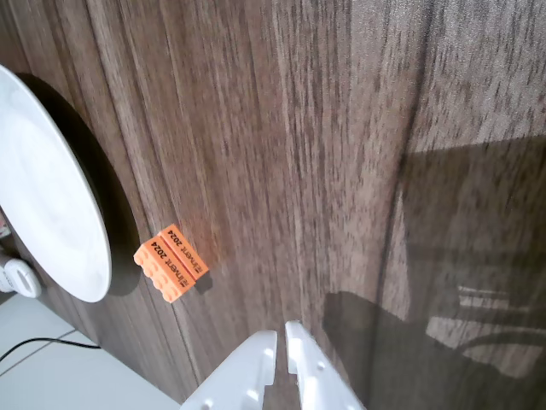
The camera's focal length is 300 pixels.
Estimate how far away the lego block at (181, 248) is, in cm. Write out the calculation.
Physical size ≈ 3.4 cm
Edges: (165, 228), (202, 274)
Size in the image = √((202 − 165)² + (274 − 228)²) = 59 px
Distance from the camera = focal length × physical size ÷ size in the image = 300 × 3.4 ÷ 59 = 17.3 cm
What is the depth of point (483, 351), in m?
0.10
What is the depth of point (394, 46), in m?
0.08
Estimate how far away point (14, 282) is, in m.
0.47
